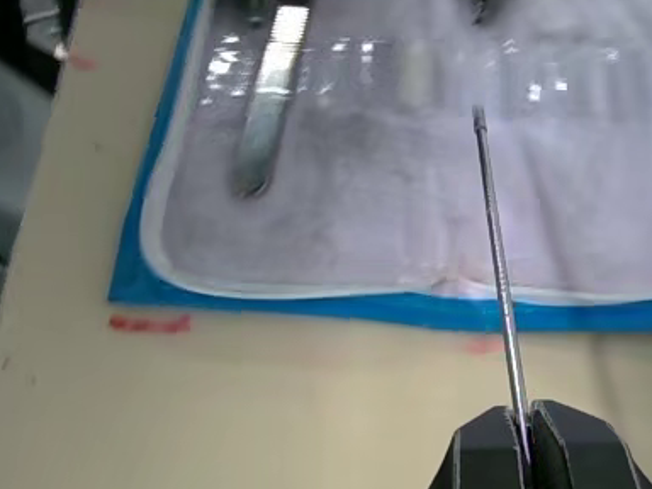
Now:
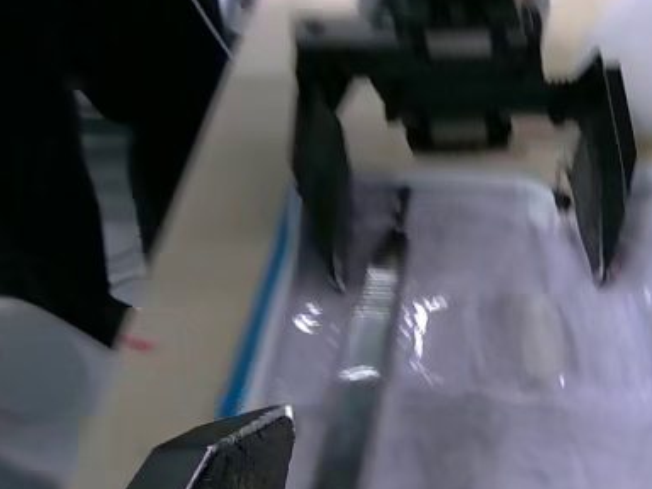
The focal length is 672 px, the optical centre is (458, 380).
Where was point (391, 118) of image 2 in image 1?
out of view
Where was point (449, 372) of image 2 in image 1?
[341, 97]
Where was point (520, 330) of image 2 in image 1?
[401, 69]
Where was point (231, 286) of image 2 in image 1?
[157, 13]
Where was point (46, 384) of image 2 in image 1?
out of view
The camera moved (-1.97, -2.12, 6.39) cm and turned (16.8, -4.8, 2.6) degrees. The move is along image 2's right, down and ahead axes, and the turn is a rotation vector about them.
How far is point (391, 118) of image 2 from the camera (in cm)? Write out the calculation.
Same point in image 1: out of view, so can't triangulate
Depth ~ 22.2 cm
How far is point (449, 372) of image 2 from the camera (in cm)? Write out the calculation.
Same point in image 1: (341, 97)
Lens distortion: small
Without the rotation = (341, 97) rotated by (-16.8, 4.8, -2.6) degrees = (398, 315)
Disparity in y = 315 - 372 = -57 px
Pixels from centre = 315 - 380 = -65 px
Depth = (focal length * move down - pixels from centre * move ahead) / disparity = (672 * (-2.12) - (-65) * 6.39) / (-57) = (-1424.64 - (-415.35)) / (-57) = -1009.29 / (-57) = 17.7 cm
